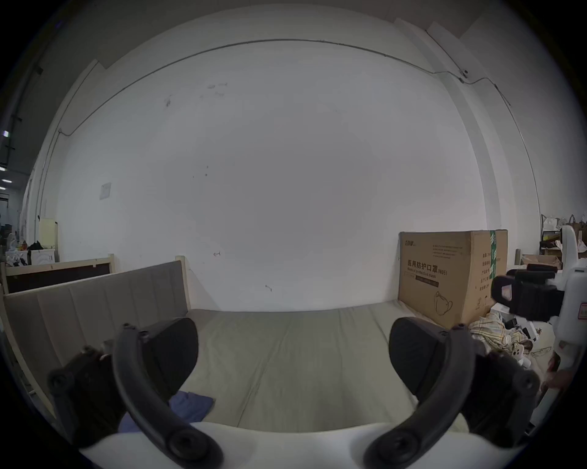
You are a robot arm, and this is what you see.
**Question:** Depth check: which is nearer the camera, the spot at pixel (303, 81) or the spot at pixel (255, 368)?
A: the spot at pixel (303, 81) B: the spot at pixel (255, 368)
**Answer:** B

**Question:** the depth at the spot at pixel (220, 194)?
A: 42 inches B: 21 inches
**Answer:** A

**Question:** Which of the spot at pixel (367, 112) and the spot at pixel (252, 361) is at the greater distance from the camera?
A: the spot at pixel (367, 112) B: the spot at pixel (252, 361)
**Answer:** A

